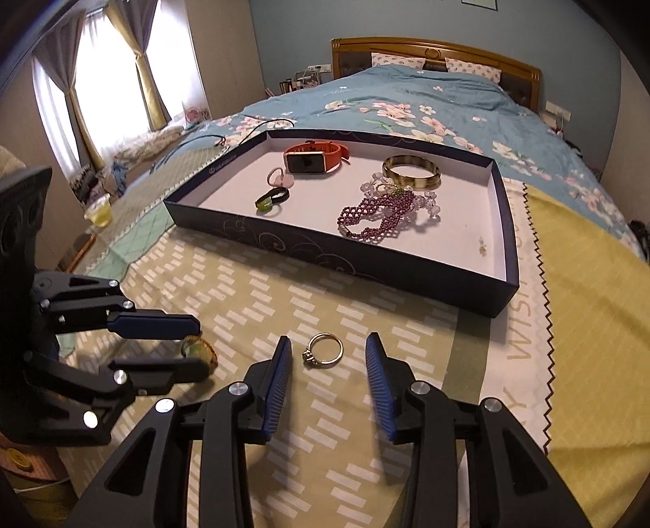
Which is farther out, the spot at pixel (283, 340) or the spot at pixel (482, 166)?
the spot at pixel (482, 166)
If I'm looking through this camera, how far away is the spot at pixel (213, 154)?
35.8 cm
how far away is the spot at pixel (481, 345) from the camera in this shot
12.0 cm
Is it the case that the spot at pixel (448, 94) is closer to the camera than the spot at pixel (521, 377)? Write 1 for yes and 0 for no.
0
